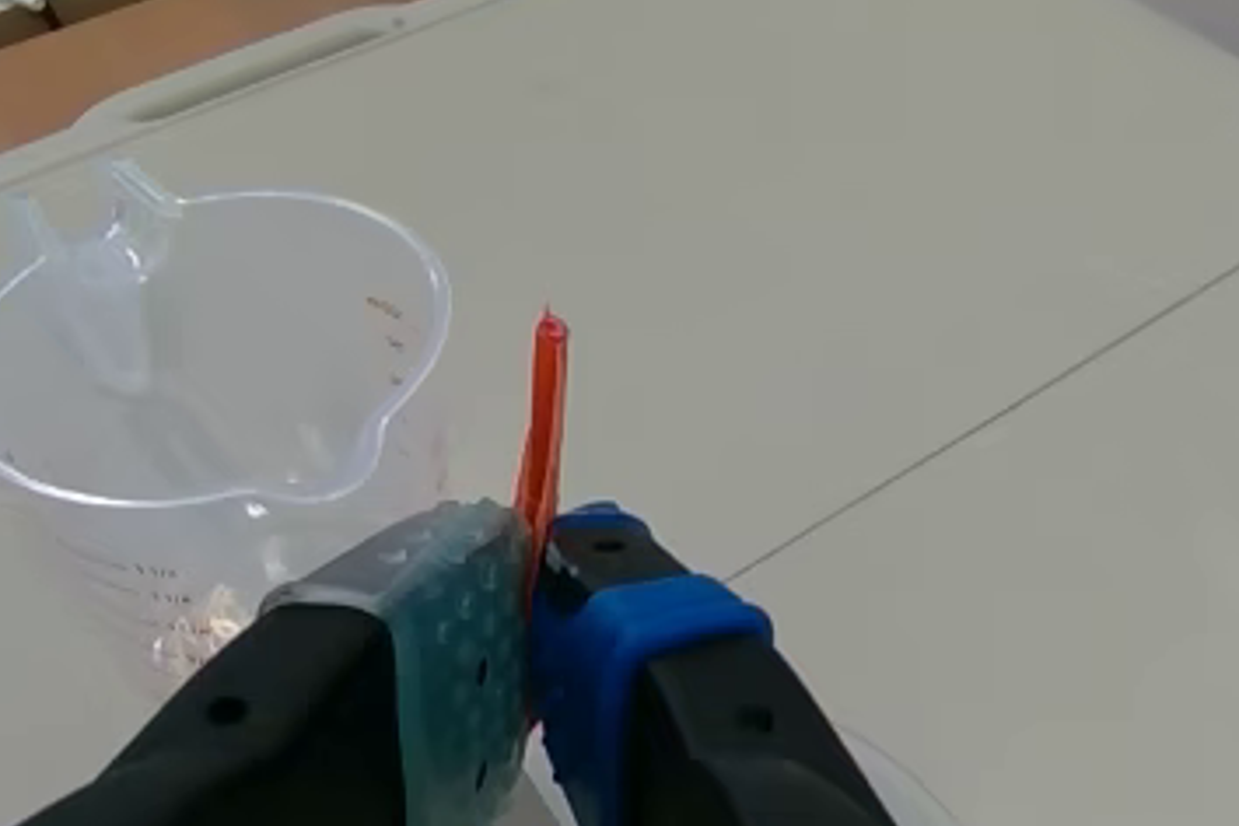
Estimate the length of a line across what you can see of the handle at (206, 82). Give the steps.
Physical span ≈ 12.4 cm
Endpoints: (83, 128), (401, 10)
Span in pixels = √((401 − 83)² + (128 − 10)²) = 339 px
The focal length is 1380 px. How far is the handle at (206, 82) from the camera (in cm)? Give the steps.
Distance = focal length × physical span / span in pixels = 1380 × 12.4 / 339 = 50.5 cm
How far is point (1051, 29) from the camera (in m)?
0.505
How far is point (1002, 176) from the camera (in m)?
0.451
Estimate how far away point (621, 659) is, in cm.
10.2
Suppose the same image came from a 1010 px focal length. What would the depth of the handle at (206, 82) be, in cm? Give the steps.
Distance = focal length × physical span / span in pixels = 1010 × 12.4 / 339 = 36.9 cm
